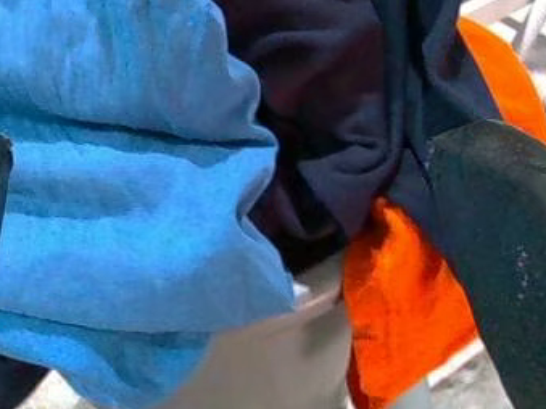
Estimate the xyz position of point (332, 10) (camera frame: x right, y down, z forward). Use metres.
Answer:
(0.021, -0.068, 0.228)

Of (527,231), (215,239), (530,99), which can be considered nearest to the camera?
(527,231)

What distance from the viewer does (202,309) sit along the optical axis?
0.699ft

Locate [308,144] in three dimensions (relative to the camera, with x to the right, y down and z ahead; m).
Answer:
(0.012, -0.022, 0.236)

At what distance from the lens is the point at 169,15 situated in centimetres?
20.7

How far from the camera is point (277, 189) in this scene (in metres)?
0.230

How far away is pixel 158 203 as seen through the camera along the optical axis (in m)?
0.209

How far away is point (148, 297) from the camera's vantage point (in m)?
0.209

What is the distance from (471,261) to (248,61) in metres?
0.147

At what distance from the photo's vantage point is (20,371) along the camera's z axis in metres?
0.234

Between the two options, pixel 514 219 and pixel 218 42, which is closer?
pixel 514 219

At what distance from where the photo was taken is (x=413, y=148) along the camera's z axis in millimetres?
236

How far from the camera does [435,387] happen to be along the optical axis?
833 mm

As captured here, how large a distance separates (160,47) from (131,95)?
1.9 cm

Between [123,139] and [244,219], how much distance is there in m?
0.051

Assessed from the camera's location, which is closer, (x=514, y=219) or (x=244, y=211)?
(x=514, y=219)

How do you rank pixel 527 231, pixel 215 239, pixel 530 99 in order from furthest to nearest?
pixel 530 99 → pixel 215 239 → pixel 527 231

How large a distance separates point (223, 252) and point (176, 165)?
0.032 metres

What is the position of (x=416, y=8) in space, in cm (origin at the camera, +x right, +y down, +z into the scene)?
(5.2, -7.2, 23.9)

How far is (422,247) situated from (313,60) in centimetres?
7.5

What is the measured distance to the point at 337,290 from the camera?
239 millimetres

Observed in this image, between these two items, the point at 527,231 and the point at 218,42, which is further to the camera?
the point at 218,42

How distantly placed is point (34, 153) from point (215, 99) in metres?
0.065
